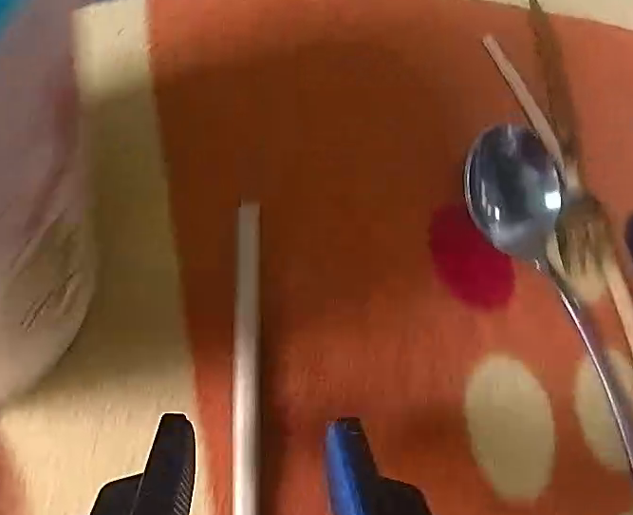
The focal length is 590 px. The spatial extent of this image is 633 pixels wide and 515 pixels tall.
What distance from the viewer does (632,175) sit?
20.9 cm

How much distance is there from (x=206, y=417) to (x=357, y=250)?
0.066 meters

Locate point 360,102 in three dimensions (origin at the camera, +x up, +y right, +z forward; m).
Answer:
(0.054, 0.016, 0.198)

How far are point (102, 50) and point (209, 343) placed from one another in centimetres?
11.5

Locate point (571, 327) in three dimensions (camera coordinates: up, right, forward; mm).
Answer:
(-21, 83, 176)

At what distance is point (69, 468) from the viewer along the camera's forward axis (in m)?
0.136

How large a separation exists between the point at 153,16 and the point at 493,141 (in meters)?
0.130

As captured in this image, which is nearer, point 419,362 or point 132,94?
point 419,362

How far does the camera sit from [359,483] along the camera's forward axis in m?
0.093

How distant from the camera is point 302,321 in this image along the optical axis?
0.534 ft

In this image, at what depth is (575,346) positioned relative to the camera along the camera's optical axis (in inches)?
6.85

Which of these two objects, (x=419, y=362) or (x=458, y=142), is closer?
(x=419, y=362)

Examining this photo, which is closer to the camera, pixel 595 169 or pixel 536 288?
pixel 536 288

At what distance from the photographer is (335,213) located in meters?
0.179

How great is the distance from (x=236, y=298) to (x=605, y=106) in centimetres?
17.5

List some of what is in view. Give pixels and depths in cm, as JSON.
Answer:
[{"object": "chopstick", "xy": [247, 437], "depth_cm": 14.7}, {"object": "spoon", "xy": [517, 195], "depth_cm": 17.2}, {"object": "cloth", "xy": [361, 76], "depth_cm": 20.3}]

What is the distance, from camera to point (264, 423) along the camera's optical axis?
149 mm

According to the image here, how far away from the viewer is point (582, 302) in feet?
0.593
